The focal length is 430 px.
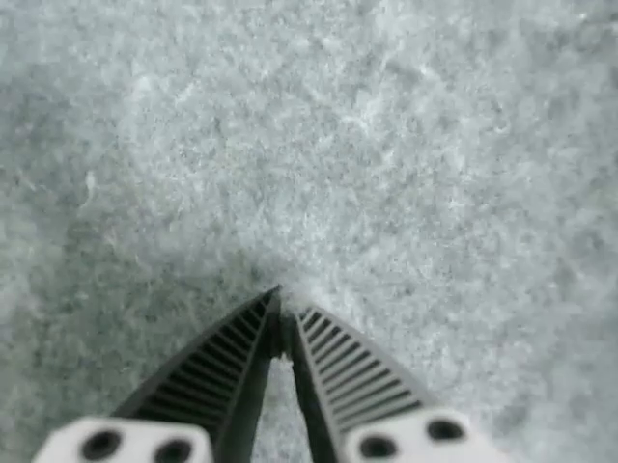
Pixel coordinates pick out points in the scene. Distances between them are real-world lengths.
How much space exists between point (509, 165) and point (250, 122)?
8.3cm

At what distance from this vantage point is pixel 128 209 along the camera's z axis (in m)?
0.143

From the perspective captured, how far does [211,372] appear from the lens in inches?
3.70

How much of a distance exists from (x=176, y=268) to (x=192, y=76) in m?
0.063

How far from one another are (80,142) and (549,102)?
0.151 meters

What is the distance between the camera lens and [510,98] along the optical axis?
0.137 metres

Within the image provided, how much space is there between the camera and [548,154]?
0.443ft

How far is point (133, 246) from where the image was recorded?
0.465ft

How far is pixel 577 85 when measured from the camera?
136 millimetres

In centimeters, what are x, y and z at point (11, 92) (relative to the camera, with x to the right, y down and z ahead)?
(-10.2, -4.7, 14.9)

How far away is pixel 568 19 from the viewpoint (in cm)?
13.8

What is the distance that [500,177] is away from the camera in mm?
136

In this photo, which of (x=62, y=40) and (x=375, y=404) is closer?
(x=375, y=404)

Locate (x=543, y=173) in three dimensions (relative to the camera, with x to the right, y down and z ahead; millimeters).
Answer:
(72, -18, 135)

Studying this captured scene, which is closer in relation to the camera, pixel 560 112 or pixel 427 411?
pixel 427 411

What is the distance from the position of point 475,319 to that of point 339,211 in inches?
2.08

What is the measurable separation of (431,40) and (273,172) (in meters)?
0.066

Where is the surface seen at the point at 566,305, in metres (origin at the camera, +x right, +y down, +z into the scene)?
(0.077, 0.023, 0.131)

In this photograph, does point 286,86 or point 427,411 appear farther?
point 286,86

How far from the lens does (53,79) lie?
148 mm

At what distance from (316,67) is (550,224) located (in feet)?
0.290
